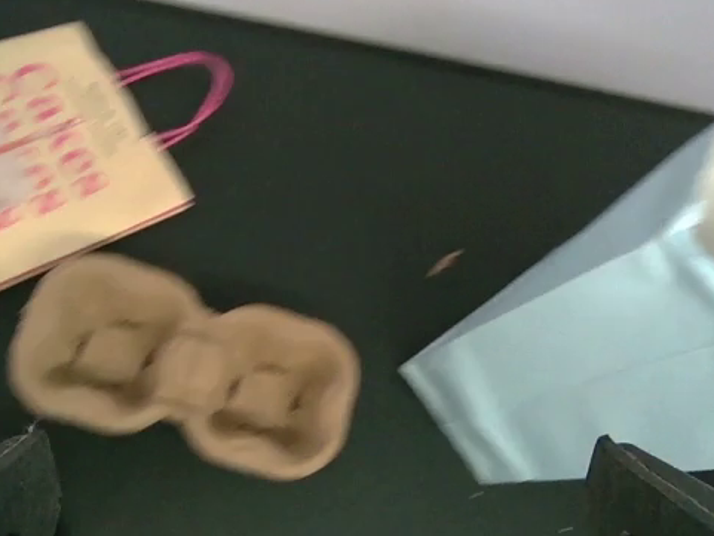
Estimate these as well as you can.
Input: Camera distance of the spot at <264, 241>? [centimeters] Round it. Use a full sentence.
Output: The estimated depth of the spot at <264, 241> from the camera is 49 cm.
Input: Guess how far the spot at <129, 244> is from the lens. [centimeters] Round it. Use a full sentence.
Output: Relative to the camera, the spot at <129, 244> sits at a depth of 45 cm.
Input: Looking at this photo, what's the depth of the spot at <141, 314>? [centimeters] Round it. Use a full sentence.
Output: From where the picture was taken, the spot at <141, 314> is about 39 cm away.
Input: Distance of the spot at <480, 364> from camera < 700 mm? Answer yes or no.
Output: Yes
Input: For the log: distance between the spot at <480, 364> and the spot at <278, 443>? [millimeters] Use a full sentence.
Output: The Euclidean distance from the spot at <480, 364> to the spot at <278, 443> measures 144 mm.
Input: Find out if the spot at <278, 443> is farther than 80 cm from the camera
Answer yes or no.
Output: No
